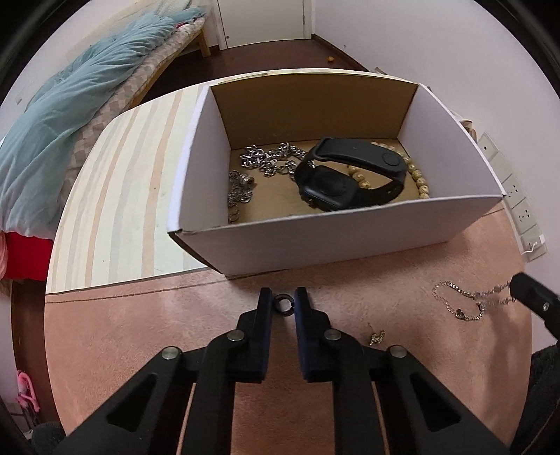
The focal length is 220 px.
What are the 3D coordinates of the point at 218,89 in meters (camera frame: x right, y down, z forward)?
(-0.045, -0.107, 0.123)

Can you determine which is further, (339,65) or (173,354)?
(339,65)

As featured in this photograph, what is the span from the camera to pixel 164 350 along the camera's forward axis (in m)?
0.066

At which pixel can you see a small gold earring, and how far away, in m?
[376, 337], 0.116 m

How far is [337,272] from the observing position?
0.135 m

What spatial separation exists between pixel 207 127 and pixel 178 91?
0.254 m

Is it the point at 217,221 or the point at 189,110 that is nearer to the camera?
the point at 217,221

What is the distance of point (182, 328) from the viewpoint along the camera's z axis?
125 millimetres

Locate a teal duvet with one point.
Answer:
(63, 116)

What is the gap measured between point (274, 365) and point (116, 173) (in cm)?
25.9

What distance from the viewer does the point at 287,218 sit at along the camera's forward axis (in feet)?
0.243

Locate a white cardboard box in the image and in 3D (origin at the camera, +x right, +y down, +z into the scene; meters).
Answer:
(350, 229), at (0.030, -0.003, 0.090)

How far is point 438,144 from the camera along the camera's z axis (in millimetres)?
126

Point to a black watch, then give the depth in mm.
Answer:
[335,185], 149 mm

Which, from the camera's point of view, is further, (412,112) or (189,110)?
(189,110)

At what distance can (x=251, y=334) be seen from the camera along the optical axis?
8.2cm

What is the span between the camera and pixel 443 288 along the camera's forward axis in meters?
0.124

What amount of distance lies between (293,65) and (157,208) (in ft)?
5.095

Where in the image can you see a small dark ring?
(283, 303)

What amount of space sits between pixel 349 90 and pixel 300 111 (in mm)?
44

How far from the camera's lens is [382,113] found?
0.154 m

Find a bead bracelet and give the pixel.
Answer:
(416, 174)

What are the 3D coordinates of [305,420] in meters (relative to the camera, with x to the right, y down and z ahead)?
(0.015, 0.114, 0.097)
